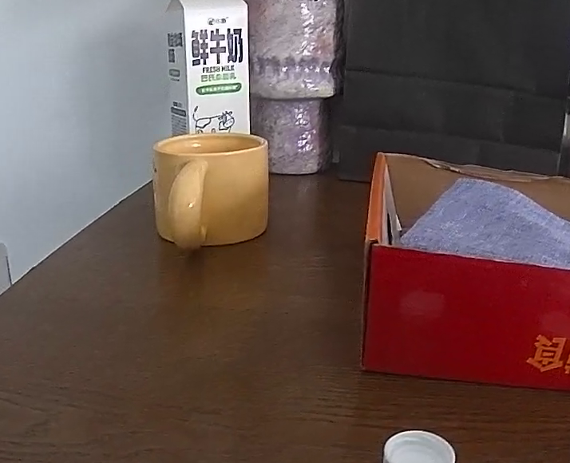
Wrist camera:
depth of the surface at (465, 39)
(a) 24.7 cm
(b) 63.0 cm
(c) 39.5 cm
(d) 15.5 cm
(b)
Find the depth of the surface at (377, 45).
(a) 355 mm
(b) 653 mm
(b)
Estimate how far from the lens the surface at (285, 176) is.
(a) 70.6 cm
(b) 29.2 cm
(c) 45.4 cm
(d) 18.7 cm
(a)
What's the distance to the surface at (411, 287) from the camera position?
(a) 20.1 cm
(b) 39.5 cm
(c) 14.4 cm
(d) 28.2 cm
(d)
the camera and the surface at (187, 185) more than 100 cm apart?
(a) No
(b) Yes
(a)
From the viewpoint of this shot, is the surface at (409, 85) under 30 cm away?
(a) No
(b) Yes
(a)
